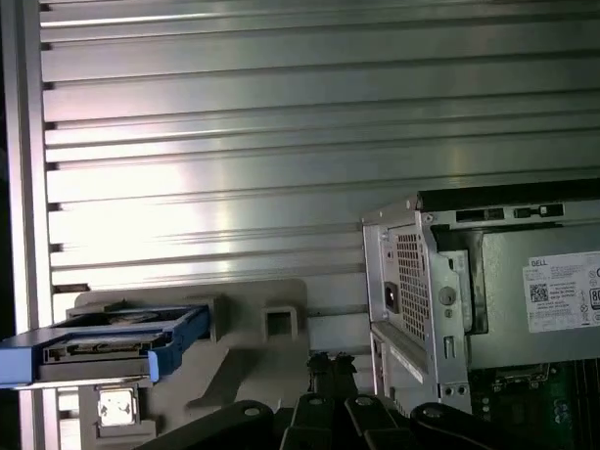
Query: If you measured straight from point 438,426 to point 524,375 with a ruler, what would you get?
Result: About 31.2 centimetres.
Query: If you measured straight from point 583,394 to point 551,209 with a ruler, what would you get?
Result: About 25.2 centimetres.
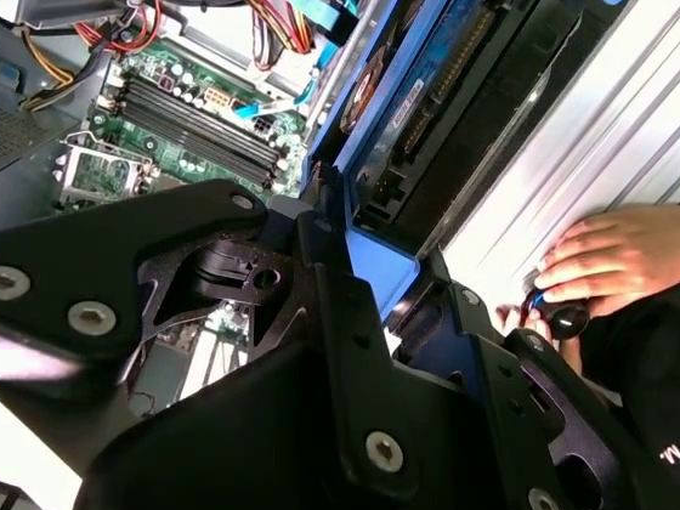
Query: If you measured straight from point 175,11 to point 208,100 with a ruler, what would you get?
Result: About 6.9 centimetres.
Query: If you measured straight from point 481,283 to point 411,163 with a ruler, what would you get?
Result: About 40.6 centimetres.
